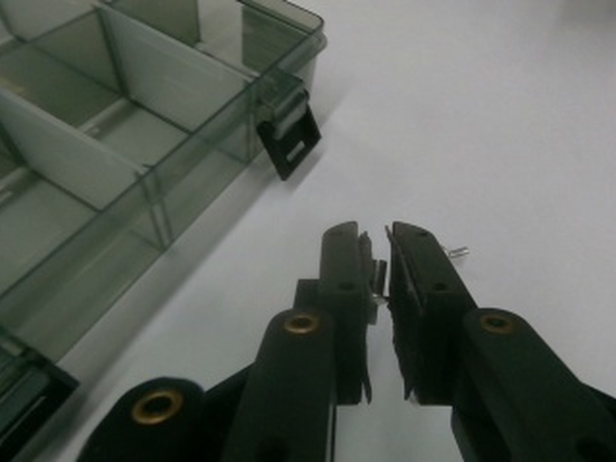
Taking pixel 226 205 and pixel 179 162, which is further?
pixel 226 205

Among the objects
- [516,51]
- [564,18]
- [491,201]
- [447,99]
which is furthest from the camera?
[564,18]

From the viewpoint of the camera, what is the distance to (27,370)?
10.0cm

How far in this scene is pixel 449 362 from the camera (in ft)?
0.209

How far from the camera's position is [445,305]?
6.3 centimetres

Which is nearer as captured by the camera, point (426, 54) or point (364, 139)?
point (364, 139)

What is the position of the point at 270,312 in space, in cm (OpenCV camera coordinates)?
(-1.2, 2.7, 13.9)

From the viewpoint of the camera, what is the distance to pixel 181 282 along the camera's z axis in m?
0.141

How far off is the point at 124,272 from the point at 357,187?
9.2cm

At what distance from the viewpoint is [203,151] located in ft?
0.418

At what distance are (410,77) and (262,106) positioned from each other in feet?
0.360

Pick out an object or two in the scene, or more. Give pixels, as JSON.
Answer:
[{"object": "loose screw", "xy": [455, 253]}, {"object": "small silvery screw", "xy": [382, 278]}]

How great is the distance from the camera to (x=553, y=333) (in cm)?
14.7

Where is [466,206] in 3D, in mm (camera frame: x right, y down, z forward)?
(68, -10, 174)

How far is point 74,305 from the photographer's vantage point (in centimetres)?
11.0

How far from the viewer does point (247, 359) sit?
13.0cm

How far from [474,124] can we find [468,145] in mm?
17

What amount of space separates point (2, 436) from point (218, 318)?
0.190 ft
